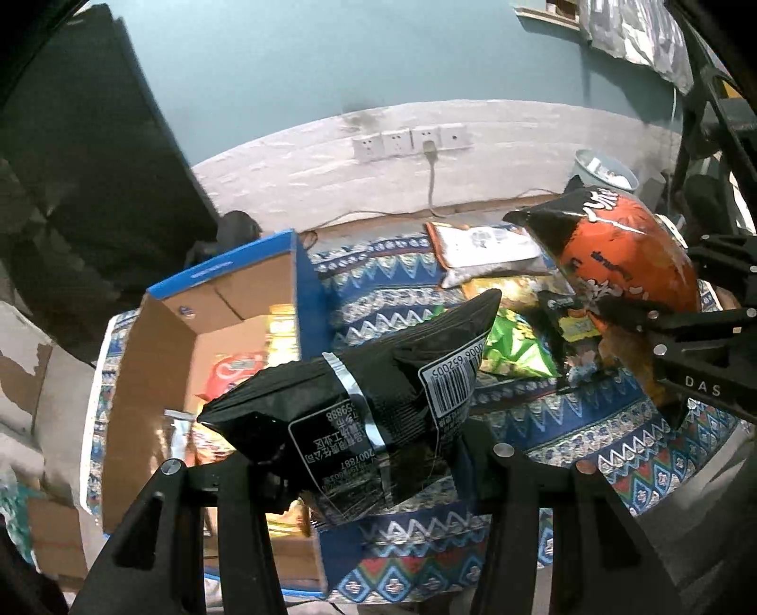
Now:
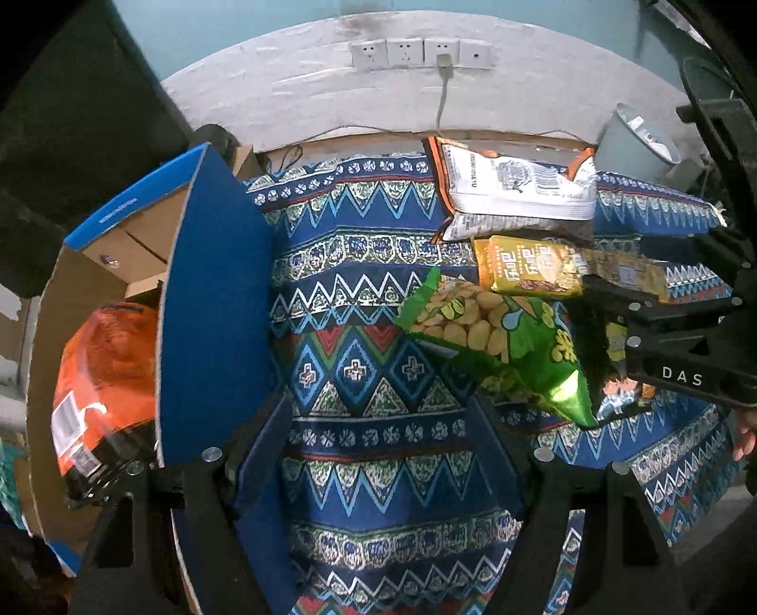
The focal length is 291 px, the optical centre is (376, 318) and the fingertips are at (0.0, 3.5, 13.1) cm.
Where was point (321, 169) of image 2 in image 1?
[356, 248]
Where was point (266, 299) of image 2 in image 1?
[327, 337]
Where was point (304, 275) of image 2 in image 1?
[356, 318]
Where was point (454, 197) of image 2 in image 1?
[446, 259]
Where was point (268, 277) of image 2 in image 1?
[327, 324]
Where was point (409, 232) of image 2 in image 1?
[421, 286]
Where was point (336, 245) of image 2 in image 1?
[376, 297]
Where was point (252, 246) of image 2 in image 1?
[318, 302]
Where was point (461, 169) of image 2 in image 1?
[447, 241]
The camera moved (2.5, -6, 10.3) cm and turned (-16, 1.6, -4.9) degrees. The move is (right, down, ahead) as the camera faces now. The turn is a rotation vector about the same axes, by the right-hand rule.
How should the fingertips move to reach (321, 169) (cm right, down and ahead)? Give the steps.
Match in image 1: (356, 248)
Lens distortion: too large to triangulate
Depth by eye: about 23.7 cm
Right of the camera: about -5.0 cm
Down from the camera: about -13.6 cm
Offset = (right, down, depth) - fingertips = (-5.0, -13.6, 23.7) - (0.0, 3.5, 13.1) = (-5.0, -17.1, 10.6) cm
Would closing now pinch that exact spot? no
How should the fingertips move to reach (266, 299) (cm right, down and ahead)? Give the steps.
Match in image 1: (327, 337)
Lens distortion: too large to triangulate
Depth by eye: about 20.9 cm
Right of the camera: about -8.3 cm
Down from the camera: about -1.5 cm
Offset = (right, down, depth) - fingertips = (-8.3, -1.5, 20.9) - (0.0, 3.5, 13.1) = (-8.3, -5.0, 7.8) cm
Would closing now pinch that exact spot? no
